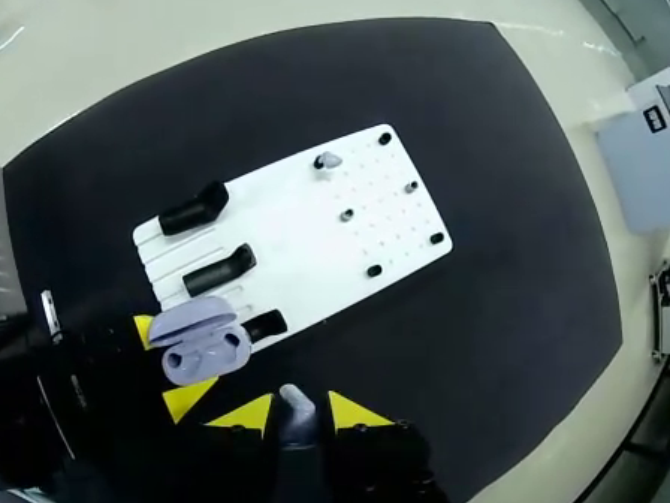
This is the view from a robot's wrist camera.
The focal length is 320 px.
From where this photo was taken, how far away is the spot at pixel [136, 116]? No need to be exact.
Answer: 28 centimeters or so.
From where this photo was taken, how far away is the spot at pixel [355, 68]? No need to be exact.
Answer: 35 centimeters or so.
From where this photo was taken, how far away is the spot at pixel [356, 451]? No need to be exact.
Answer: 7 centimeters or so.
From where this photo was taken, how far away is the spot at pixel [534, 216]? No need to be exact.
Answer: 37 centimeters or so.
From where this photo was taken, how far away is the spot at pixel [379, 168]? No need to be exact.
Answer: 33 centimeters or so.
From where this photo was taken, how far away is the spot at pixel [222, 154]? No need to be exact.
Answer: 30 centimeters or so.
